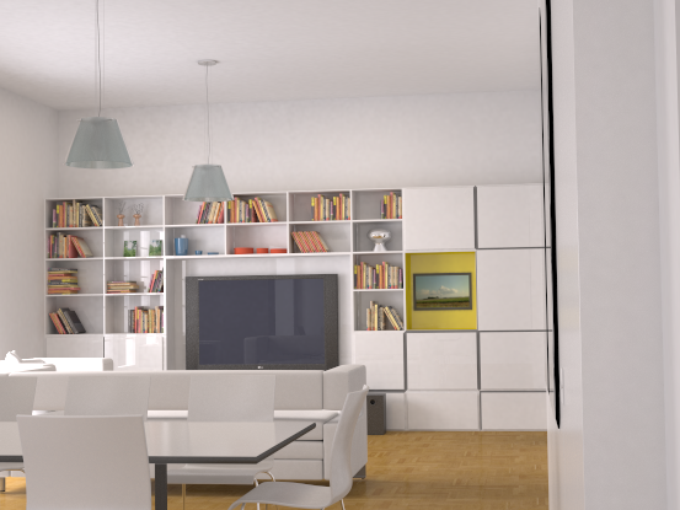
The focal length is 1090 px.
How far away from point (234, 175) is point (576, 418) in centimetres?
959

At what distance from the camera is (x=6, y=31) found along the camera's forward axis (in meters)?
8.69

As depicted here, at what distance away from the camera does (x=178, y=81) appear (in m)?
10.7

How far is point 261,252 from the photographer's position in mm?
11478

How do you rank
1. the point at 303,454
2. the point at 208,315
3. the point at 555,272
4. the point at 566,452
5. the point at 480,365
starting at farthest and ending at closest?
the point at 208,315
the point at 480,365
the point at 303,454
the point at 555,272
the point at 566,452

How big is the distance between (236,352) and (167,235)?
4.75 ft

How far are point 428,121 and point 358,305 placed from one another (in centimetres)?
209

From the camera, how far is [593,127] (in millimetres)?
2241

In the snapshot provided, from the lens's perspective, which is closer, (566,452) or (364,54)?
(566,452)

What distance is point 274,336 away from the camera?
11.5 metres

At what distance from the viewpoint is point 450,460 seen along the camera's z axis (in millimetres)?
8968

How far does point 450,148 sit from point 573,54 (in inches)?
365

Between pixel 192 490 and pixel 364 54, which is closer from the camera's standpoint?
pixel 192 490

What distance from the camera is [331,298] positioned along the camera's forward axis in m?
11.5

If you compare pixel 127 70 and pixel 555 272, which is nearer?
pixel 555 272

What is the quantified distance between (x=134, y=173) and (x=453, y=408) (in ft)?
14.2

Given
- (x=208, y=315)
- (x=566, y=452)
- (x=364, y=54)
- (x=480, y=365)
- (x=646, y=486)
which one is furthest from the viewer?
(x=208, y=315)

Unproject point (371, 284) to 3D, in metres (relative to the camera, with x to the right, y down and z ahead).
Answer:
(0.33, 0.30, 11.23)

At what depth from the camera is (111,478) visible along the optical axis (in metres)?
3.93

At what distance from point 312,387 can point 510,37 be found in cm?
358

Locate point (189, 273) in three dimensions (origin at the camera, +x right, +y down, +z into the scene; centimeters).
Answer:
(-162, 20, 1180)

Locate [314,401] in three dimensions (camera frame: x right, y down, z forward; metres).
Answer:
(-0.17, 0.99, 7.35)

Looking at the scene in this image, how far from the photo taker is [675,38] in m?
1.71
